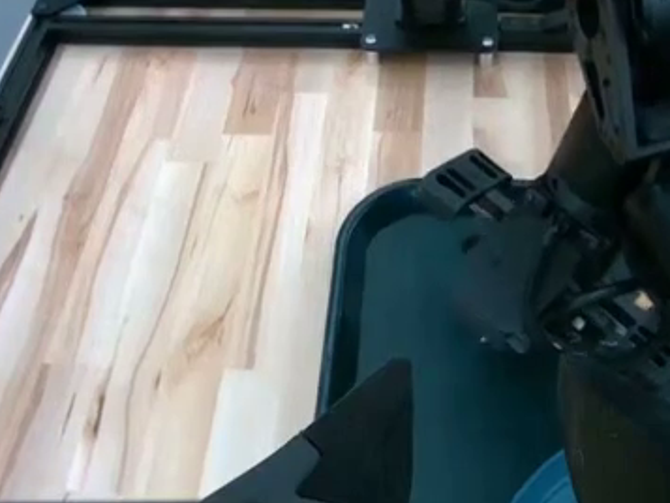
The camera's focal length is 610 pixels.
Which is at a greater distance from the camera, the spot at pixel [592, 177] or the spot at pixel [342, 10]? Use a full sentence. Answer: Checking the spot at pixel [592, 177] against the spot at pixel [342, 10], the farther from the camera turns out to be the spot at pixel [342, 10].
i need the depth for the spot at pixel [539, 149]
Use a full sentence. Answer: The estimated depth of the spot at pixel [539, 149] from the camera is 0.508 m.
Say which is nearer to the lens: the spot at pixel [74, 34] or the spot at pixel [265, 310]. Use a full sentence. Answer: When the spot at pixel [74, 34] and the spot at pixel [265, 310] are compared by distance to the camera, the closer is the spot at pixel [265, 310].
Please report the distance between the lens and the spot at pixel [119, 128]. Use a full sentence. Answer: Relative to the camera, the spot at pixel [119, 128] sits at a depth of 0.581 m.
The spot at pixel [74, 55] is less than 0.3 m from camera, true? Reply YES or NO. Answer: NO
